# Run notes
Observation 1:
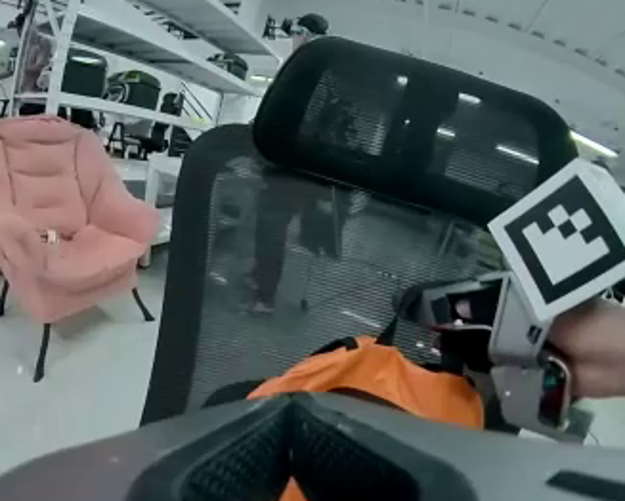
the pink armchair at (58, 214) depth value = 1.003m
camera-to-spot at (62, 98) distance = 0.930m
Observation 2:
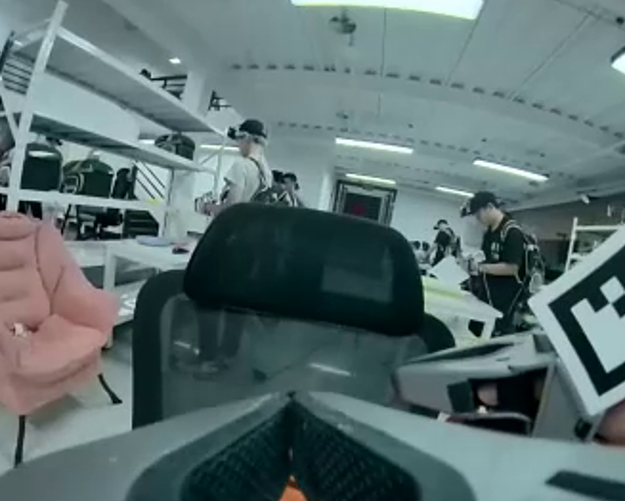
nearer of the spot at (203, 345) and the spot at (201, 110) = the spot at (203, 345)
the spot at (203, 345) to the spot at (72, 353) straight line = 0.934m
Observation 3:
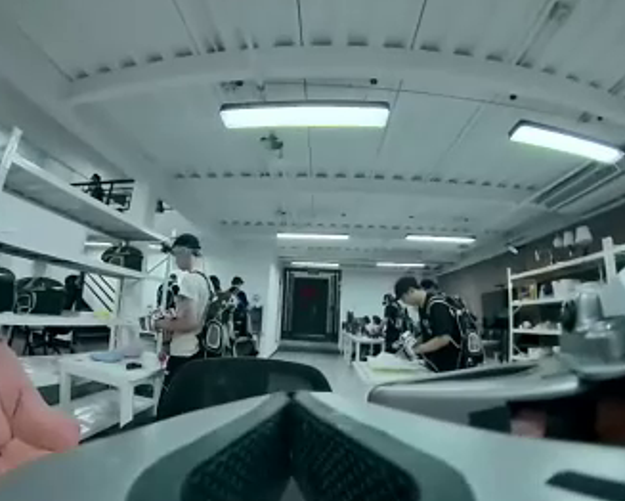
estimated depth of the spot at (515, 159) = 2.836m
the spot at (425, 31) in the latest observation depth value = 1.533m
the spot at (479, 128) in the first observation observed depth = 0.289m
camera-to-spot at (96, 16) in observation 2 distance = 3.740m
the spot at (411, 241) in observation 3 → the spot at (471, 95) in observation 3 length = 3.033m
